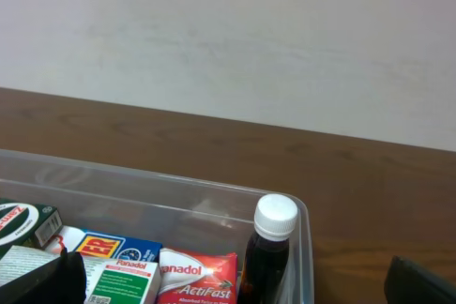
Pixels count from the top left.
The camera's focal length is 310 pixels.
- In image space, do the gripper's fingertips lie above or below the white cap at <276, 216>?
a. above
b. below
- b.
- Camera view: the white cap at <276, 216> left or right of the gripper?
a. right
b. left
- a.
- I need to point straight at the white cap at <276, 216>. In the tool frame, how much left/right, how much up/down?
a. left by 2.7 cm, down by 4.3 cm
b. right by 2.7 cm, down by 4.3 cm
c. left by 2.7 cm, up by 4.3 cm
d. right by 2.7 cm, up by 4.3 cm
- b.
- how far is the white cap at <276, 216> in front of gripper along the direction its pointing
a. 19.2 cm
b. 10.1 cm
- b.
